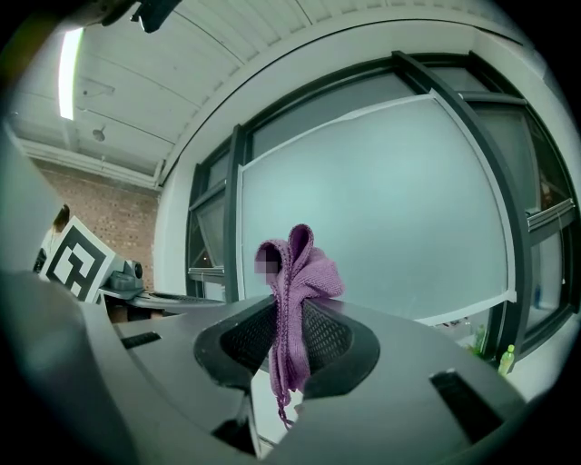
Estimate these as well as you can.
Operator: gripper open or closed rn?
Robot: closed on a purple cloth
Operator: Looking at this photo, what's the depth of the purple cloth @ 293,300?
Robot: Approx. 9.4 centimeters.
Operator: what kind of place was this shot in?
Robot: indoor room with large windows
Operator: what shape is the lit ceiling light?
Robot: It's a long, narrow strip.
